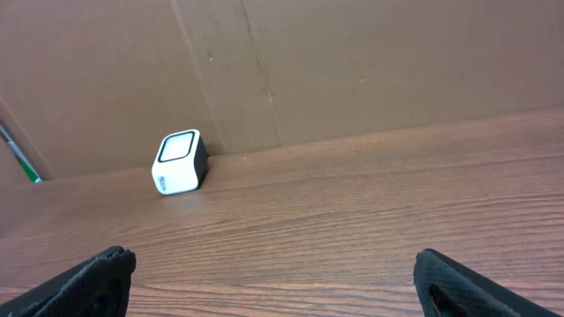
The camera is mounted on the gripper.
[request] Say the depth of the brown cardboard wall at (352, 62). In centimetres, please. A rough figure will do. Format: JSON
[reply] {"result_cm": 55}
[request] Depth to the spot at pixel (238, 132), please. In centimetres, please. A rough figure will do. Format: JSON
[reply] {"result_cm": 67}
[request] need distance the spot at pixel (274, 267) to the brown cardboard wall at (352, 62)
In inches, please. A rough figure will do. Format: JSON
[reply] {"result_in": 16}
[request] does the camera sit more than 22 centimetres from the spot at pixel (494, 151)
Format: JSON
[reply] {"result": true}
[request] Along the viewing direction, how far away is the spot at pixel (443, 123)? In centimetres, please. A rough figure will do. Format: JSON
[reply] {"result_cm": 56}
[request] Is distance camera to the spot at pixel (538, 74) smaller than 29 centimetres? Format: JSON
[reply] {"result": false}
